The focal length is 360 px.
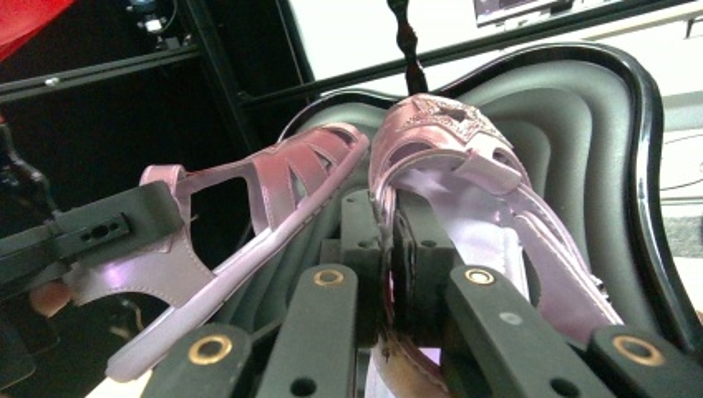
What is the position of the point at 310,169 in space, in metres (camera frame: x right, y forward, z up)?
(-0.020, 0.187, 0.015)

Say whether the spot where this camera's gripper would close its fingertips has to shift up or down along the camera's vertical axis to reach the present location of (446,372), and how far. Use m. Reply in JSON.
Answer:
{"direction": "down", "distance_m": 0.029}

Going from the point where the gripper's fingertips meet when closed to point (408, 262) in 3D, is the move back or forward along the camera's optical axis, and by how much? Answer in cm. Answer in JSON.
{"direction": "back", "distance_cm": 3.1}

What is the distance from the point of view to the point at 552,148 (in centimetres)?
21.0

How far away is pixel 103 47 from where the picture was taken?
1.033 metres

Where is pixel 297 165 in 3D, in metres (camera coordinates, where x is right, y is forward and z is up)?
(-0.027, 0.185, 0.017)

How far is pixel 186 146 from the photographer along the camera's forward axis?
4.110 ft

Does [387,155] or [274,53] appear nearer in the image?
[387,155]

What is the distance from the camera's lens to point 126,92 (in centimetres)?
107.2

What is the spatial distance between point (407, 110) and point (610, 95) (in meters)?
0.141

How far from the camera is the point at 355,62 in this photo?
1.339m

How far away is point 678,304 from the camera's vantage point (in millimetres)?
143

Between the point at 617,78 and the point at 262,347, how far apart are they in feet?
0.843

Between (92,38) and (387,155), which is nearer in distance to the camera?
(387,155)

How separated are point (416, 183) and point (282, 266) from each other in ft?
0.518

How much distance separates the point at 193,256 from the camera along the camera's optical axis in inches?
6.47

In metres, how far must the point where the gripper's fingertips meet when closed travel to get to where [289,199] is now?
0.081

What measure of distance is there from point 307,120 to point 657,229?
0.893ft

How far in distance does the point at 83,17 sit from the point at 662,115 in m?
1.295

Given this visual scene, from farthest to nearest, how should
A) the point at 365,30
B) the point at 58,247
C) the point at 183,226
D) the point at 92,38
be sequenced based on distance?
the point at 365,30, the point at 92,38, the point at 183,226, the point at 58,247

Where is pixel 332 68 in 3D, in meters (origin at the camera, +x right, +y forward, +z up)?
(-0.069, 1.370, 0.492)

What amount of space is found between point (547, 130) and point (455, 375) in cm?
19.6

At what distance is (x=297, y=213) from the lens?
0.599 feet

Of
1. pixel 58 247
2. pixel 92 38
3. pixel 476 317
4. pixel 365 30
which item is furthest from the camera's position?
pixel 365 30

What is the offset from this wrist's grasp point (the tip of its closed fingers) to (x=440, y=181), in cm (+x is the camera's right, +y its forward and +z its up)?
(2.5, 2.2, 1.3)

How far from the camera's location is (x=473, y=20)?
1.350 meters

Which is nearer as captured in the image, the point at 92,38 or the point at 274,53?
the point at 92,38
